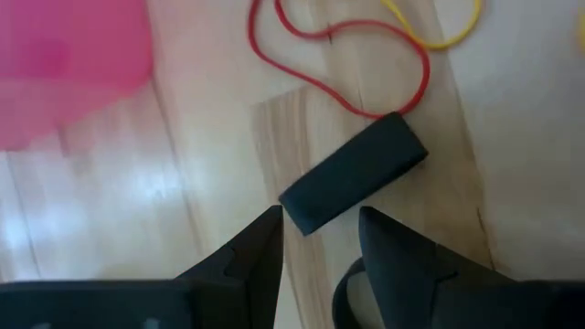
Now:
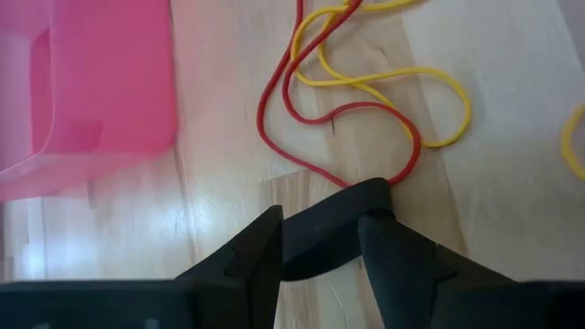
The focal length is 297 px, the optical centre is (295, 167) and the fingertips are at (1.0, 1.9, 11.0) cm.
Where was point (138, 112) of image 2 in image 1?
[106, 36]
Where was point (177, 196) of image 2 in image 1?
[163, 141]
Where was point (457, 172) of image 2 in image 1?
[469, 84]
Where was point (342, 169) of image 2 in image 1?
[341, 82]
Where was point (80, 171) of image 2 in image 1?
[46, 115]
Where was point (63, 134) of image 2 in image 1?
[19, 61]
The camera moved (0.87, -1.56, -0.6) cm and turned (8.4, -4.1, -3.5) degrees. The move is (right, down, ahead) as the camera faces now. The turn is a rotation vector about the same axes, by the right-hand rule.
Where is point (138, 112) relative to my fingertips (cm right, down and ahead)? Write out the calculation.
Match in image 1: (106, 36)
Lens distortion: small
Without the rotation = (106, 36) rotated by (-8.4, 4.1, 3.5) degrees = (150, 80)
Shift in y = 80 - 112 = -32 px
Pixels from centre = 80 - 167 = -87 px
Depth = (focal length * move down - pixels from centre * move ahead) / shift = (297 * (-1.56) - (-87) * (-0.6)) / (-32) = (-463.32 - 52.2) / (-32) = -515.52 / (-32) = 16.1 cm
Right of the camera = (x - centre x) * depth / focal length = (138 - 295) * 16.1 / 297 = -8.5 cm
Down from the camera = (y - centre y) * depth / focal length = (112 - 167) * 16.1 / 297 = -3.0 cm
From the fingertips = (right, down, depth) - fingertips = (-8.5, -3.0, 16.1) - (1.0, 1.9, 11.0) = (-9.5, -4.9, 5.1) cm
If I closed now, would that point be between the fingertips? no
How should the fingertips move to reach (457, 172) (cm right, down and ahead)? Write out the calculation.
Match in image 1: (469, 84)
Lens distortion: small
Without the rotation = (469, 84) rotated by (-8.4, 4.1, 3.5) degrees = (497, 138)
Shift in x = 497 - 457 = 40 px
Pixels from centre = 497 - 295 = 202 px
Depth = (focal length * move right - pixels from centre * move ahead) / shift = (297 * 0.87 - 202 * (-0.6)) / 40 = (258.39 - (-121.2)) / 40 = 379.59 / 40 = 9.5 cm
Right of the camera = (x - centre x) * depth / focal length = (457 - 295) * 9.5 / 297 = 5.2 cm
Down from the camera = (y - centre y) * depth / focal length = (172 - 167) * 9.5 / 297 = 0.2 cm
From the fingertips = (right, down, depth) - fingertips = (5.2, 0.2, 9.5) - (1.0, 1.9, 11.0) = (4.2, -1.7, -1.5) cm
If I closed now, would that point be between the fingertips? no
